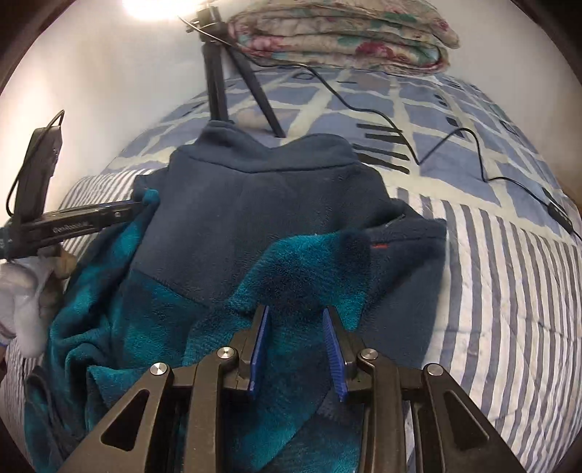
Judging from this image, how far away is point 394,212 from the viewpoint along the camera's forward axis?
132mm

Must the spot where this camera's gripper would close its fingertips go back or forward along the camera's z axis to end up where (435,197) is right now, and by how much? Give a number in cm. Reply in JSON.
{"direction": "forward", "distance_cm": 4.4}

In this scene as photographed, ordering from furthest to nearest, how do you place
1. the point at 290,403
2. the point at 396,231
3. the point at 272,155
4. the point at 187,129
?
the point at 187,129 > the point at 272,155 > the point at 396,231 > the point at 290,403

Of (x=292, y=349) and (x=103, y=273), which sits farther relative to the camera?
(x=103, y=273)

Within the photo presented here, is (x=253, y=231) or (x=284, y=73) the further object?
(x=284, y=73)

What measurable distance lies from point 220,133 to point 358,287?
0.188m

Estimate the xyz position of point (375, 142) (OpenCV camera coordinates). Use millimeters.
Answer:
(105, -130, 239)

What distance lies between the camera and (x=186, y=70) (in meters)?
0.455

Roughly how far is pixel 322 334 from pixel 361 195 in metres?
0.091

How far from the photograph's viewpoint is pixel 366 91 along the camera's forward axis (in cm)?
35.1

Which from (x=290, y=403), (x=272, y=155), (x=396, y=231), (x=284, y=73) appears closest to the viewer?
(x=290, y=403)

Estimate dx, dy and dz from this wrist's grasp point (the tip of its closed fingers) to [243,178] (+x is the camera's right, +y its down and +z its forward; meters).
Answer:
(-0.037, -0.089, 0.034)

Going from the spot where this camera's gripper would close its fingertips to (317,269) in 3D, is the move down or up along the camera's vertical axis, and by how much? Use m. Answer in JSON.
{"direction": "up", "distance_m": 0.025}

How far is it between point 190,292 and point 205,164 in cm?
12.1

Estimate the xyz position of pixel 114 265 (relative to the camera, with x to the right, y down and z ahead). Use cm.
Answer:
(-14.6, 1.5, 14.1)

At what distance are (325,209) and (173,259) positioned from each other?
0.105 meters

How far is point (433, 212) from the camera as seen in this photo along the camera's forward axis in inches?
6.06

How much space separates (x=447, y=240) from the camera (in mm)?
139

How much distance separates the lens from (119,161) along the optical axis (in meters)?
0.343

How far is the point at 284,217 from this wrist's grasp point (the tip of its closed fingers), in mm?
58

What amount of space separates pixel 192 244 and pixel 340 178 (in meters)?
0.111

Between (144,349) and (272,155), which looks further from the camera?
(272,155)

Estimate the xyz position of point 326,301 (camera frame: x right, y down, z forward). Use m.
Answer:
(0.018, 0.027, 0.108)

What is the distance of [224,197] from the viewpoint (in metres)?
0.156

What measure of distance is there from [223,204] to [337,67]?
2.045 feet

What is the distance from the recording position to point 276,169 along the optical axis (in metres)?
0.163

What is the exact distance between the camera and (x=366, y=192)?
14.0 centimetres
